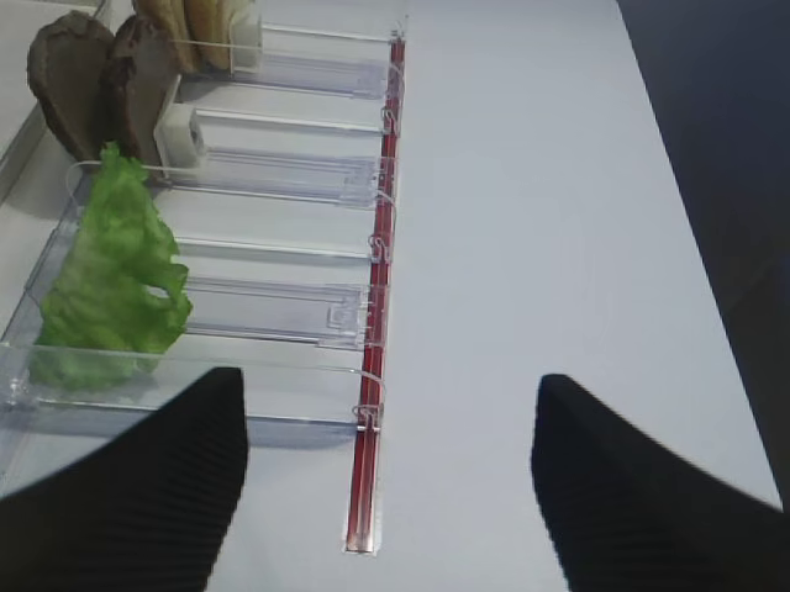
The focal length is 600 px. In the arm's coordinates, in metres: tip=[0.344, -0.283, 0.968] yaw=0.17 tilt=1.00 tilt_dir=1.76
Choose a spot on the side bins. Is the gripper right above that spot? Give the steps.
Side bins: at (247, 308)
Spot straight below the gripper: (401, 568)
Gap right in the image ≈ -0.085 m
Gap up in the image ≈ 0.129 m
Image right, in the arm's axes = (cos(yaw), sin(yaw)) = (cos(0.17), sin(0.17)) = (0.986, 0.169)
Image up, in the arm's axes = (-sin(yaw), cos(yaw)) = (-0.169, 0.986)
Move = gap right × image right + gap up × image up = -0.085 × (0.986, 0.169) + 0.129 × (-0.169, 0.986) = (-0.106, 0.113) m
Target = tip + move = (0.344, -0.283) + (-0.106, 0.113) = (0.238, -0.170) m
Distance to move = √((-0.106)² + 0.113²) = 0.155 m
Lined up (within 0.02 m)? 0.155 ≥ 0.02, so no
